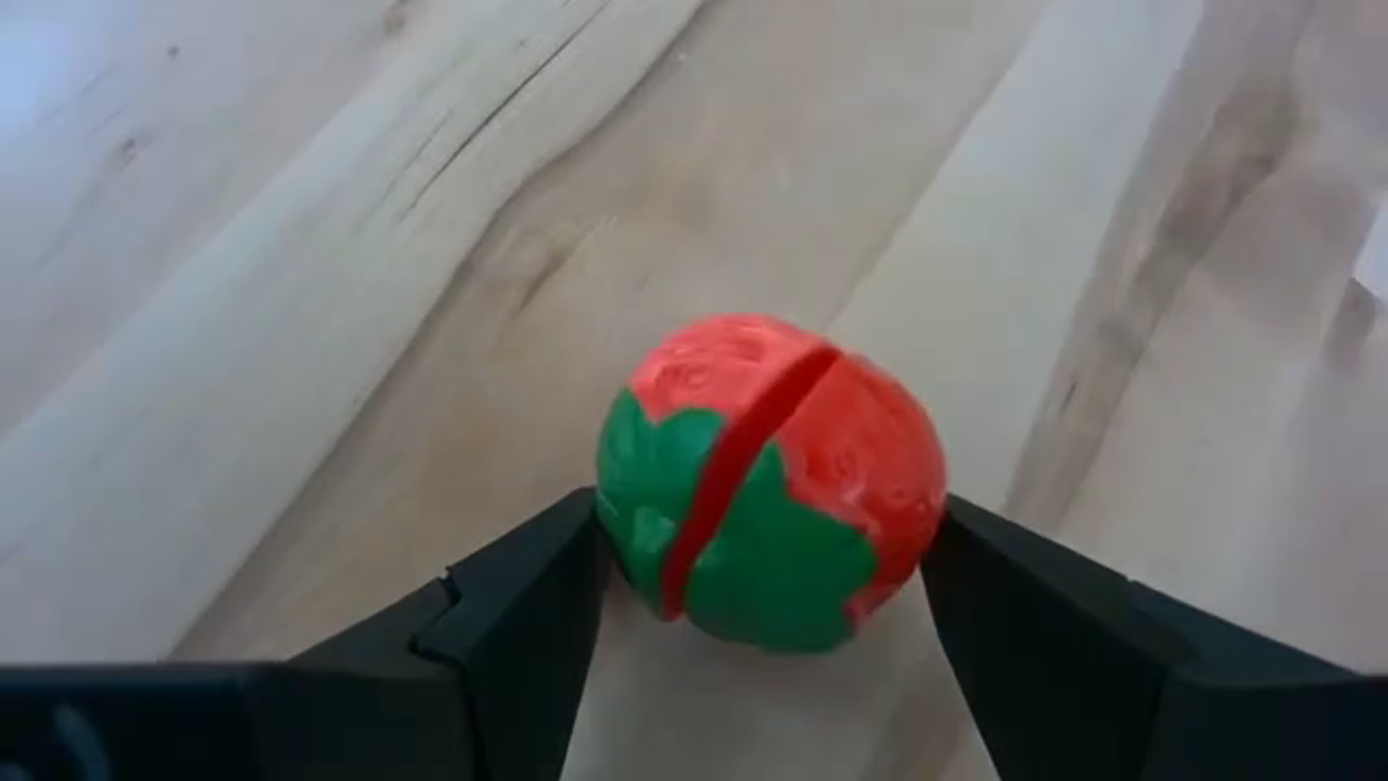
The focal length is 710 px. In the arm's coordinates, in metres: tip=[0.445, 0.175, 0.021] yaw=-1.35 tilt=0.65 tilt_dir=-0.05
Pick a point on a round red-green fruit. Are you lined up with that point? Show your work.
Round red-green fruit: pixel (773, 482)
Where the gripper would land if it went straight down: (764, 519)
Gap right in the image ≈ -0.008 m
Gap up in the image ≈ 0.001 m
Image right, in the arm's axes = (cos(yaw), sin(yaw)) = (cos(-1.35), sin(-1.35)) = (0.219, -0.976)
Image up, in the arm's axes = (-sin(yaw), cos(yaw)) = (0.976, 0.219)
Move = gap right * image right + gap up * image up = -0.008 * (0.219, -0.976) + 0.001 * (0.976, 0.219) = (-0.001, 0.008) m
New position = tip + move = (0.445, 0.175) + (-0.001, 0.008) = (0.444, 0.183) m
Distance to move = sqrt((-0.001)^2 + 0.008^2) = 0.008 m
Lined up (within 0.02 m)? 0.008 < 0.02, so yes
